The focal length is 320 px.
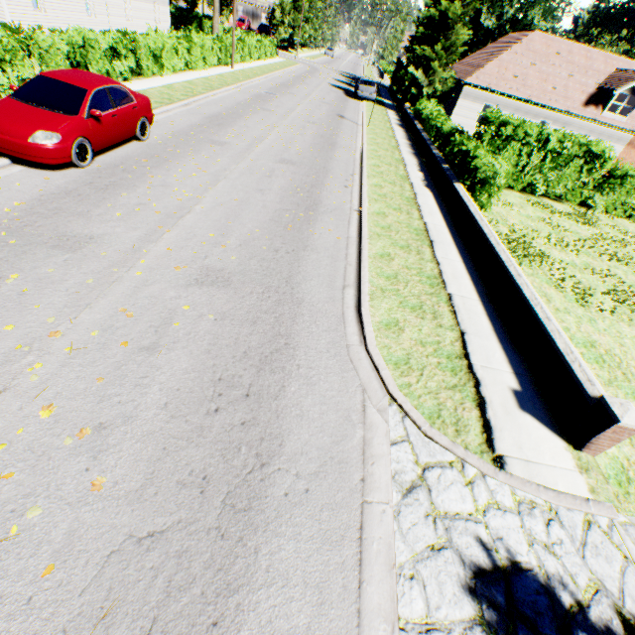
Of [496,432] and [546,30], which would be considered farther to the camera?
[546,30]

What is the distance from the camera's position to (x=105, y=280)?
549 cm

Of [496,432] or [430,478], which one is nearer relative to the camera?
[430,478]

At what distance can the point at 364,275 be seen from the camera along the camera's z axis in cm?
725

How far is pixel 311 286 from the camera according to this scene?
6.69 m

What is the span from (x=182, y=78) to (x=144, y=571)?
24.0 m

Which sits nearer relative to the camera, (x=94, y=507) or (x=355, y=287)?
(x=94, y=507)

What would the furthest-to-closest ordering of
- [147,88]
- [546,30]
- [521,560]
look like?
[546,30] > [147,88] > [521,560]

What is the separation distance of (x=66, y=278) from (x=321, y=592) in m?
5.84

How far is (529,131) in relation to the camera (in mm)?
14359

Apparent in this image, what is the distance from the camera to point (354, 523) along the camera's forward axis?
355 centimetres

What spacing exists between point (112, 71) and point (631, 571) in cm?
2190

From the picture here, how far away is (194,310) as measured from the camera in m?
5.43

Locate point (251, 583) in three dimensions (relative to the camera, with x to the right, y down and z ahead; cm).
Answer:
(-62, 250, 298)

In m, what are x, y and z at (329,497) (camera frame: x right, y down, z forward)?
(0.14, 2.09, 3.69)

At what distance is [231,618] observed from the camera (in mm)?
2785

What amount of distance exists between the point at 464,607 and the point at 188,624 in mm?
2642

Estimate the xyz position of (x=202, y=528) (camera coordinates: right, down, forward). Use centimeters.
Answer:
(-116, 213, 321)

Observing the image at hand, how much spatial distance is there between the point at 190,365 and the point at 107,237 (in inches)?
148

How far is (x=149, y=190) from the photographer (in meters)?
8.16

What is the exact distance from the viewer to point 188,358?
466cm

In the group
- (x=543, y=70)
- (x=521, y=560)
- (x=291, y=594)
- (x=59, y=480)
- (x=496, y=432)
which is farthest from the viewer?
(x=543, y=70)

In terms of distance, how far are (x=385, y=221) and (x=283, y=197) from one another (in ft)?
10.5
